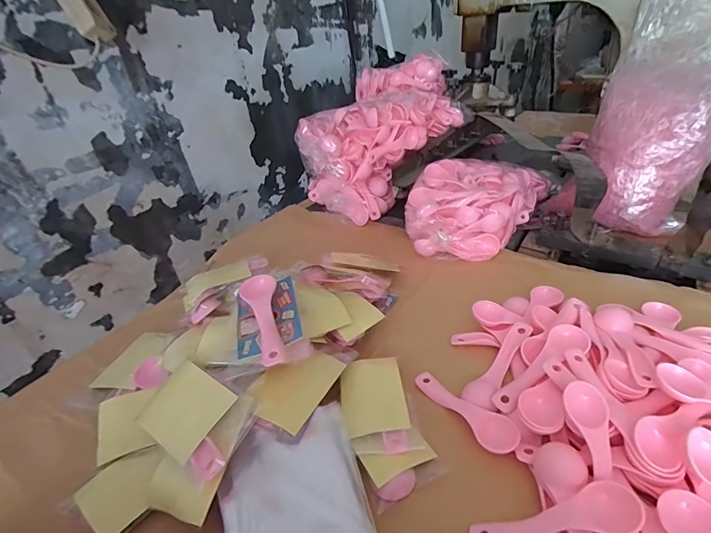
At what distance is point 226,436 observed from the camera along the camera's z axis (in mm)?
300

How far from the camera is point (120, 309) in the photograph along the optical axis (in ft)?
3.280

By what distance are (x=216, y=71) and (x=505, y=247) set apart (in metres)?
0.889

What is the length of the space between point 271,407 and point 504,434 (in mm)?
198

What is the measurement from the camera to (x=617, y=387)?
30.4cm

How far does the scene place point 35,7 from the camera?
29.27 inches

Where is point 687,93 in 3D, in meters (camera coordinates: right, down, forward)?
(0.444, -0.231, 0.474)

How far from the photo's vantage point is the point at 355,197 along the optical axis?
0.661 m

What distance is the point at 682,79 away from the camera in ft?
1.572

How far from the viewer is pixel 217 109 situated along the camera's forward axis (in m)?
1.057

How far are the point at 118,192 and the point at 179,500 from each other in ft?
2.733

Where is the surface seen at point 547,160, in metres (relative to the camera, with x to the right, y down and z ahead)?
(0.460, -0.252, 0.874)

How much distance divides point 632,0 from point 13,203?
3.753ft

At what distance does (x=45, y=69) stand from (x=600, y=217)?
1003mm

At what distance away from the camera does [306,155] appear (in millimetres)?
653

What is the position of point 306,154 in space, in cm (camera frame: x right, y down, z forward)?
(-7.9, -18.8, 64.8)

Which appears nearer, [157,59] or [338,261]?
[338,261]

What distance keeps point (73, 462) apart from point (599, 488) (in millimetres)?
433

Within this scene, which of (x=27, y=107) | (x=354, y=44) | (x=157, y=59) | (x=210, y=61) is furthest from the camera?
(x=354, y=44)

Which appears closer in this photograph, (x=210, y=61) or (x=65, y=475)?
(x=65, y=475)

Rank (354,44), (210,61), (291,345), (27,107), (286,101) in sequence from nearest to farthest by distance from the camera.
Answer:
1. (291,345)
2. (27,107)
3. (210,61)
4. (286,101)
5. (354,44)

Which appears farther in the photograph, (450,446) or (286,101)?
(286,101)

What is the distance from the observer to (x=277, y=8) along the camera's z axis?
1116mm
